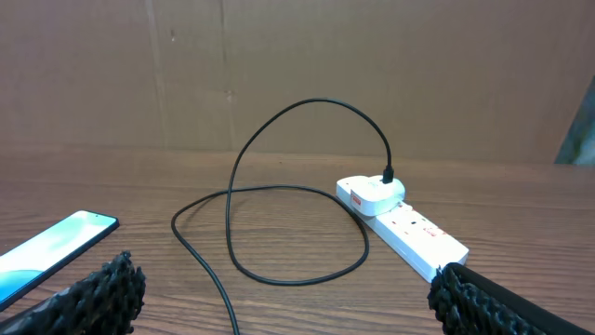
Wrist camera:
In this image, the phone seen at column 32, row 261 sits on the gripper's left.
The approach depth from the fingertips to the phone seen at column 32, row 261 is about 7 inches.
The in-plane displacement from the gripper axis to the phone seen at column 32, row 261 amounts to 12 inches to the left and 7 inches down.
